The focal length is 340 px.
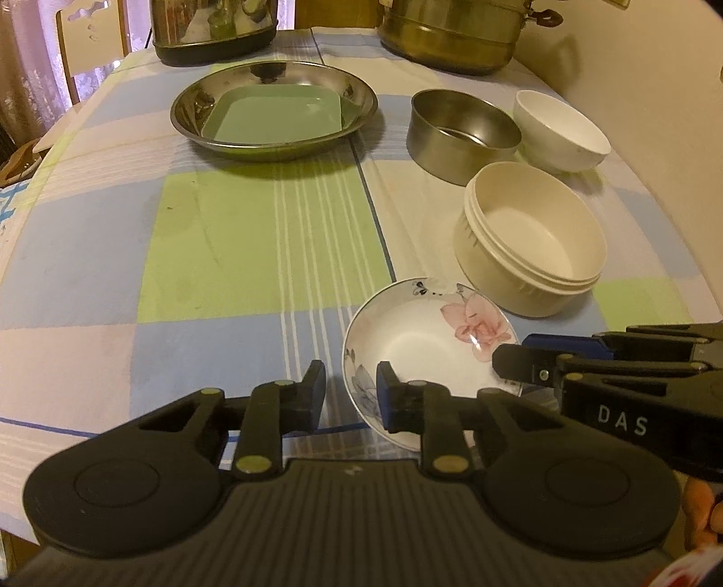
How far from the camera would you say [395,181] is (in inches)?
10.96

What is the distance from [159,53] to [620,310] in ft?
2.299

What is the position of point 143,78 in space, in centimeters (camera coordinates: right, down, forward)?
(-33.1, -32.9, 38.1)

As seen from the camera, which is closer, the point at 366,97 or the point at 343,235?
the point at 343,235

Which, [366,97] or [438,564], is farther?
[366,97]

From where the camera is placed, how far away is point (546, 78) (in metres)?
0.521

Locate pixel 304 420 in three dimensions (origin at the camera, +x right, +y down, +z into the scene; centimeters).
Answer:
(-1.4, 4.0, 9.5)

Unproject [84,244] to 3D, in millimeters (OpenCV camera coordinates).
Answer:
(-220, -35, 211)

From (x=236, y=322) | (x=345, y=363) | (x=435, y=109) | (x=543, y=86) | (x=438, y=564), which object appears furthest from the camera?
(x=543, y=86)

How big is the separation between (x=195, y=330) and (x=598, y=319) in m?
0.296

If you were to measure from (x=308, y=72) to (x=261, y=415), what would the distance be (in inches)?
15.56

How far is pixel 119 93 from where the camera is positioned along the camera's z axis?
0.354m

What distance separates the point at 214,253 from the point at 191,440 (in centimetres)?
17.7

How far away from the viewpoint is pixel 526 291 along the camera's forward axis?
189mm

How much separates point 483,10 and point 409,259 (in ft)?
1.401

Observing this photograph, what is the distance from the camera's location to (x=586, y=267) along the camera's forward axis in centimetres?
21.0

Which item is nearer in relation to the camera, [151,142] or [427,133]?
[427,133]

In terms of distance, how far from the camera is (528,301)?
196 mm

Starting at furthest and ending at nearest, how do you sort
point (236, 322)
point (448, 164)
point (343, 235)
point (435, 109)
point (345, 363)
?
point (435, 109) > point (448, 164) > point (343, 235) > point (236, 322) > point (345, 363)

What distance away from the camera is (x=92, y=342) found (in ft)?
0.562

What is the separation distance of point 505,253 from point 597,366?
0.313 ft

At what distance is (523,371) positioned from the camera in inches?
6.01

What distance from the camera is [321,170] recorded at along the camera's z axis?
0.279 meters
